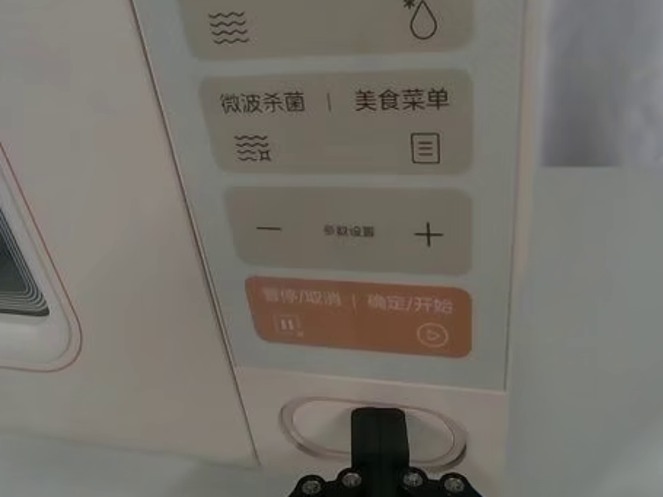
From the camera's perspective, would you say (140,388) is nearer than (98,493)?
Yes

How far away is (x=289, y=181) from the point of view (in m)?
0.13

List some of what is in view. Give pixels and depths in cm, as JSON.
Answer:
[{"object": "wide cream pill-shaped button", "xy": [322, 426], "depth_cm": 17.9}, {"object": "orange rectangular key", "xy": [360, 317], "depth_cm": 15.0}]

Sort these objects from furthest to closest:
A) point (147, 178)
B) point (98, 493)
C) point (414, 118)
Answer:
point (98, 493) → point (147, 178) → point (414, 118)

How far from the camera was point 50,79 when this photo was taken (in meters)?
0.13

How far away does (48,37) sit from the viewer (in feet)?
0.42

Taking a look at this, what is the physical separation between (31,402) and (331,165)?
16.2cm

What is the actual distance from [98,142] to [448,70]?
8.5cm

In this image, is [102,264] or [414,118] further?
[102,264]

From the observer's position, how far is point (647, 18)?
1.298ft

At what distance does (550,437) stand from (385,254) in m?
0.13

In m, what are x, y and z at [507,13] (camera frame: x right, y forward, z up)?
(0.032, 0.102, 0.043)

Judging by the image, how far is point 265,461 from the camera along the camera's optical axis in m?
0.20

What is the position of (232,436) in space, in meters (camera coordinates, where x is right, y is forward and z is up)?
(-0.033, 0.196, -0.063)

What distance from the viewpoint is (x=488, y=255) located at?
0.431 feet

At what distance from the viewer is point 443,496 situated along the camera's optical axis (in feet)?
0.46

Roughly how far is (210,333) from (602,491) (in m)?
0.14

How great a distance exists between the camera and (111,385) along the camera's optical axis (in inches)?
7.75
